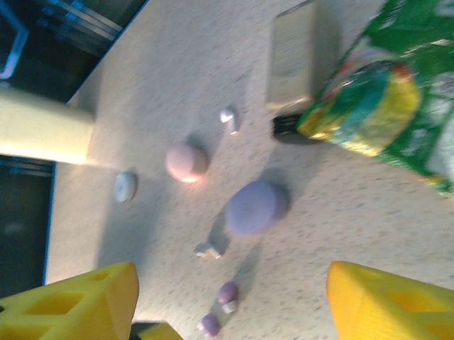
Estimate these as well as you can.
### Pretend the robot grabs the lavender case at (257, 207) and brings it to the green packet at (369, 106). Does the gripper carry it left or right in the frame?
Right

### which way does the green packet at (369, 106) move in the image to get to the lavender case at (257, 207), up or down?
Down

